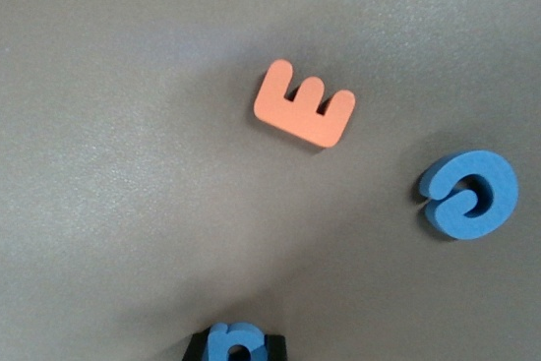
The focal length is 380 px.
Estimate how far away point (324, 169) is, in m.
0.142
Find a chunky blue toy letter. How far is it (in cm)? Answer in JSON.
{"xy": [465, 214], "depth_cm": 14.0}
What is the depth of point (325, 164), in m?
0.141
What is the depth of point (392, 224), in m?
0.147
